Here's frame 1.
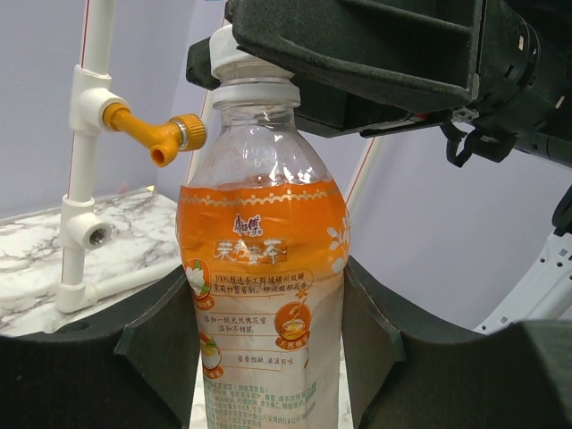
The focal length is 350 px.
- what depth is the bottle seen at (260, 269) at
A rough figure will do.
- Around 10 cm.
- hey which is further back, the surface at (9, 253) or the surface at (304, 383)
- The surface at (9, 253).
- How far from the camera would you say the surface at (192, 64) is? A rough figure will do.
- Around 12 cm.
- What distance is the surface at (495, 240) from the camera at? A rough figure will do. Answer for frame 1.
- Around 69 cm.
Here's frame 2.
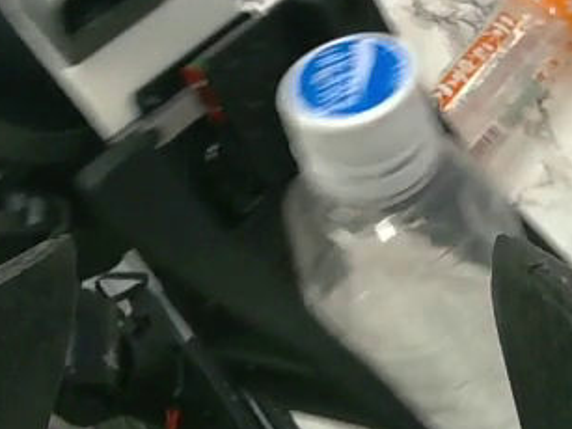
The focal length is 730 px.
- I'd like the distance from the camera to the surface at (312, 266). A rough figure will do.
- Around 19 cm.
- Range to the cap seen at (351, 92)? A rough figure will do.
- Around 15 cm.
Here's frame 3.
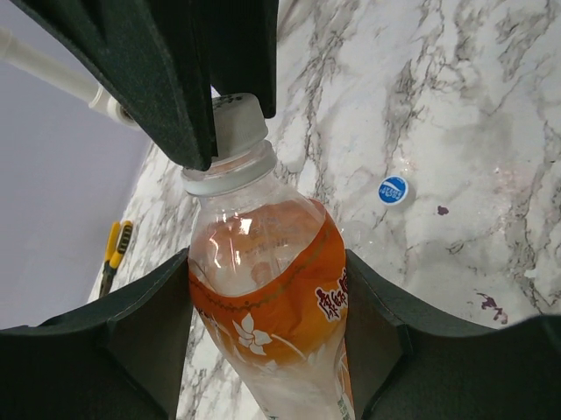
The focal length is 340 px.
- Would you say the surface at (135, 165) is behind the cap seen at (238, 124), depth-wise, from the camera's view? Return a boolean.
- True
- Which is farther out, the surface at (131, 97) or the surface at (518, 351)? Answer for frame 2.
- The surface at (131, 97).
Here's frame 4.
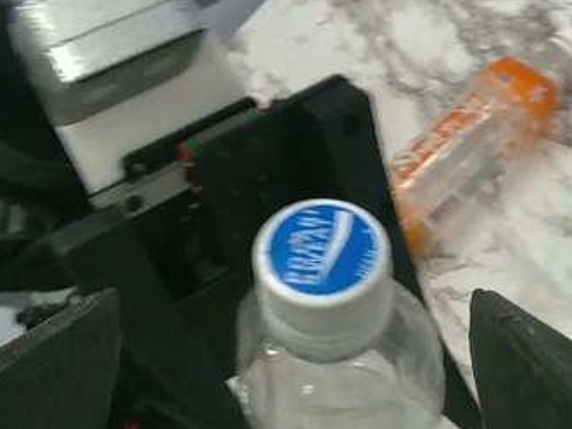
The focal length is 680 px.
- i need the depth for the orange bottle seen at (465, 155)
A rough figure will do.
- Around 49 cm.
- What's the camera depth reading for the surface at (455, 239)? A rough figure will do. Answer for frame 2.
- Around 17 cm.
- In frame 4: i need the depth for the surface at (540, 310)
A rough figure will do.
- Around 47 cm.
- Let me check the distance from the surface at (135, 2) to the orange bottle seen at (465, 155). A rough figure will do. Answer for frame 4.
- Around 37 cm.
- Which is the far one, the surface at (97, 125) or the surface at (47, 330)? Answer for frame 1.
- The surface at (47, 330).
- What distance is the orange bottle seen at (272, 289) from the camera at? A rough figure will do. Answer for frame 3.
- Around 10 cm.
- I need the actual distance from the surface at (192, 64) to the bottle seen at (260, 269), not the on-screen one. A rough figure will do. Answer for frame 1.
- Around 8 cm.
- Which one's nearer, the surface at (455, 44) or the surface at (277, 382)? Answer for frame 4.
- The surface at (277, 382).
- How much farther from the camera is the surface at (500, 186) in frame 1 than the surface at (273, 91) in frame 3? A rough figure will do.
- 55 cm.
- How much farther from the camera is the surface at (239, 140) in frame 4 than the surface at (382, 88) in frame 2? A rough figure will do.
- 6 cm.
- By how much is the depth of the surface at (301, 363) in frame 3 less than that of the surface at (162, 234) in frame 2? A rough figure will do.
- 9 cm.
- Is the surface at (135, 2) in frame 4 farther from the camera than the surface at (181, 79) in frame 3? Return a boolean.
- True
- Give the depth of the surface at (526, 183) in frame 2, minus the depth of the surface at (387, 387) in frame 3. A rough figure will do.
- 42 cm.
